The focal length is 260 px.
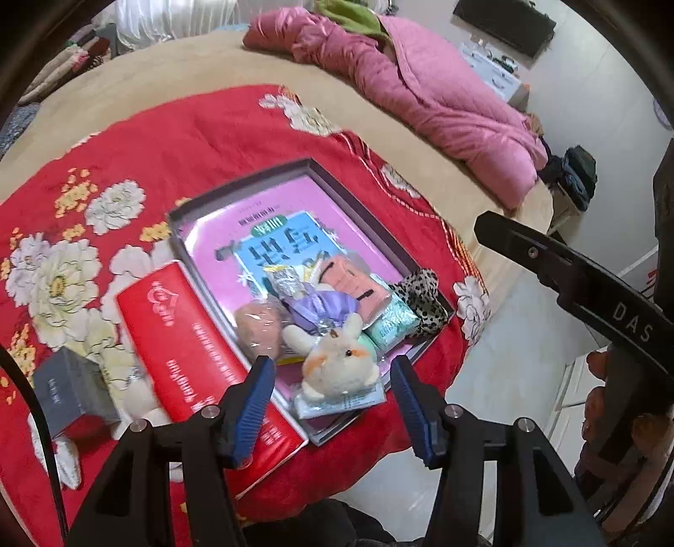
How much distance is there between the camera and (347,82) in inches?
24.98

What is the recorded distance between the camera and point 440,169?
0.503 metres

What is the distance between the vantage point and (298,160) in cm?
34.2

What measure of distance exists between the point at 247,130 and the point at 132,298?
362 millimetres

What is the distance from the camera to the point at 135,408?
0.167 m

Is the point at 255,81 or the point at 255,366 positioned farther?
the point at 255,81

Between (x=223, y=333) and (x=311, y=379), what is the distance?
0.074 m

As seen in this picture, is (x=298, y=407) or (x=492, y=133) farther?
(x=492, y=133)

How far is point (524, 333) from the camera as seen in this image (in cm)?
105.4

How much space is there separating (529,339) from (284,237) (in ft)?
4.402

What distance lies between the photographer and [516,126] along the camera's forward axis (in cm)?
55.1

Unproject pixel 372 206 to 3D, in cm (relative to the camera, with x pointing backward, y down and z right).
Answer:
(-36.5, -12.9, 5.6)

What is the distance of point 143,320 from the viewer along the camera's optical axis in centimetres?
15.3

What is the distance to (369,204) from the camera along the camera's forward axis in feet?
1.197

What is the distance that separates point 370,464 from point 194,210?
376 mm

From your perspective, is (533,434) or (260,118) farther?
(260,118)

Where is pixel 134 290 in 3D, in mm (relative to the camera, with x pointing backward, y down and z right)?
(-158, -3, -157)

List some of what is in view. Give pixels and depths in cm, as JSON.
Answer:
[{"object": "red floral blanket", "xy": [177, 139], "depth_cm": 34.1}, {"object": "tray", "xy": [324, 177], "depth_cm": 35.1}, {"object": "blue book", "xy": [274, 248], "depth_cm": 30.2}]
